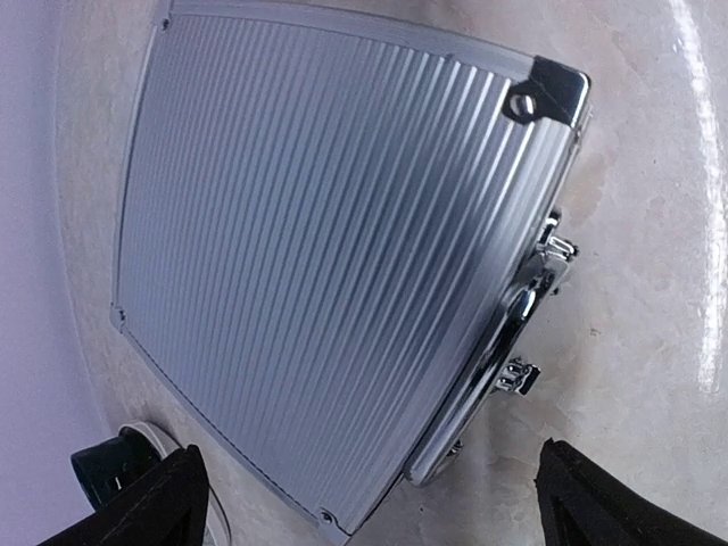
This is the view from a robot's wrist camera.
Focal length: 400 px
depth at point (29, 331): 16.6 inches.
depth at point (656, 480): 5.3 inches.
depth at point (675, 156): 4.6 inches.
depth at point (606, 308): 5.6 inches.
